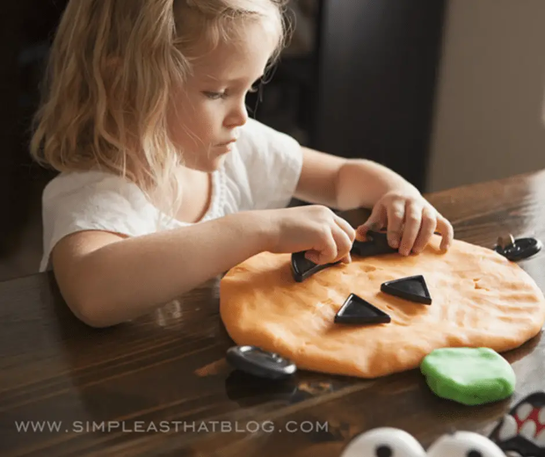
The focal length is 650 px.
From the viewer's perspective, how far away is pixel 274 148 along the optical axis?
1.12 metres

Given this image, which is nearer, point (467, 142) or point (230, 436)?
point (230, 436)

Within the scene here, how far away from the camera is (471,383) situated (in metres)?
0.54

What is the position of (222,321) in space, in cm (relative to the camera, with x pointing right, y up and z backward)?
(-5, -9, -67)

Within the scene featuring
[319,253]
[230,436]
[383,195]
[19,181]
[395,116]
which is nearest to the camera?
[230,436]

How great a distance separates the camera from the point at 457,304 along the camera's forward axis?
0.68 meters

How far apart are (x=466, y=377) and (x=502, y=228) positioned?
0.40 m

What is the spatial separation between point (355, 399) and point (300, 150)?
658 millimetres

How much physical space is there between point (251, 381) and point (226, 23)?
442 millimetres

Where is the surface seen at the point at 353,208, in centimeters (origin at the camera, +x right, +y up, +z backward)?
(12, 3, -100)

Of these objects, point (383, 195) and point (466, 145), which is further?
point (466, 145)

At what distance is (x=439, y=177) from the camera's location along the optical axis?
6.95 feet

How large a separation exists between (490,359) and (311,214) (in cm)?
27

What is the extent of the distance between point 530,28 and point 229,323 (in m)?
1.47

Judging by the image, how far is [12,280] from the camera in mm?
762

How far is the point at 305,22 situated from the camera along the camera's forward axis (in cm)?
175

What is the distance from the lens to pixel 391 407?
1.77 feet

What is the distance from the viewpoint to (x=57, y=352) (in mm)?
622

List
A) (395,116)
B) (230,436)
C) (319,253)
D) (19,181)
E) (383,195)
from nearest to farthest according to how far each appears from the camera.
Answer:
(230,436), (319,253), (383,195), (19,181), (395,116)

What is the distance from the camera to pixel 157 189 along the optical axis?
92cm

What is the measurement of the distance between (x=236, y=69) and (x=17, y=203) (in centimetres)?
111

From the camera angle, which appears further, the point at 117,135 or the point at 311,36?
the point at 311,36

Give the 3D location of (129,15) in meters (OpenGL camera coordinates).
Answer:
(-0.18, 0.26, -0.80)
